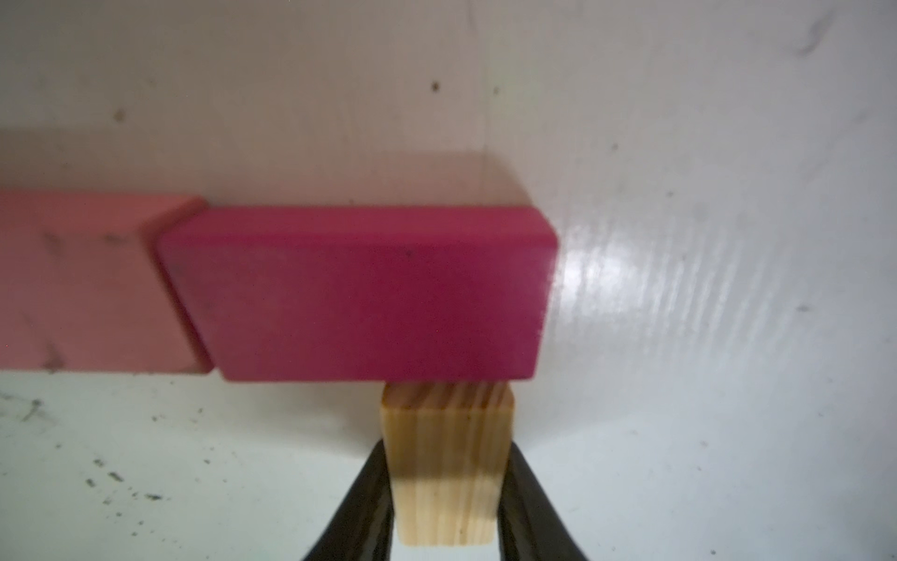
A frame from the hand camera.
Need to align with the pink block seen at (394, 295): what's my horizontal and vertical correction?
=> Left by 0.009 meters, up by 0.063 meters.
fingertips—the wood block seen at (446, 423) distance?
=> About 0.035 meters.
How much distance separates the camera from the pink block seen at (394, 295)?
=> About 0.050 meters.
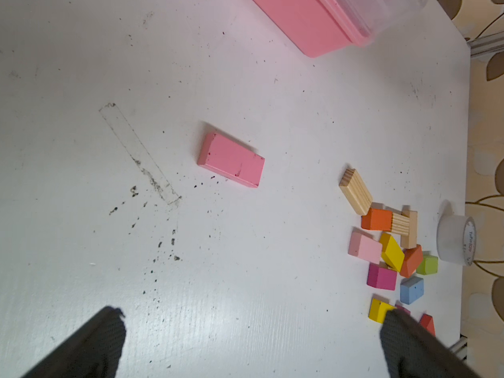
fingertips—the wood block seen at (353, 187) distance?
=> About 0.292 meters.
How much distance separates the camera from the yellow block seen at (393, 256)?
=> About 0.417 meters.
